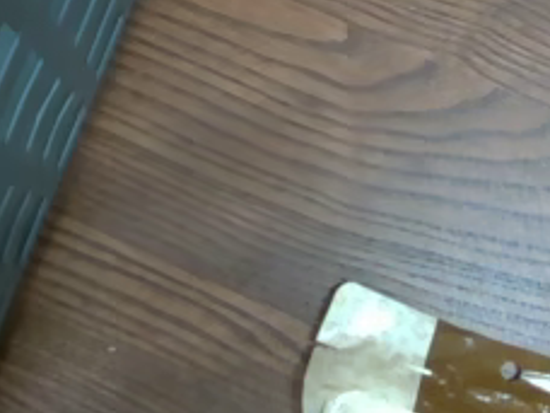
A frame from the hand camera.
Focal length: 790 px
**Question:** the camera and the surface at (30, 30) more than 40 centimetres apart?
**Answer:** No.

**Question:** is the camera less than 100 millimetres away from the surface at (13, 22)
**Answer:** No.

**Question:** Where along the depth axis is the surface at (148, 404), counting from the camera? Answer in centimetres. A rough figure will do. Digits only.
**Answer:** 32

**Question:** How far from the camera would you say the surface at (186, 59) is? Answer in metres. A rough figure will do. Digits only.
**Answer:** 0.34

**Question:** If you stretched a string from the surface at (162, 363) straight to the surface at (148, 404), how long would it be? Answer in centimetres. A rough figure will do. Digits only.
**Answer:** 2

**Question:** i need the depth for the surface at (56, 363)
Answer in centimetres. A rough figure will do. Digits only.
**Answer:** 33

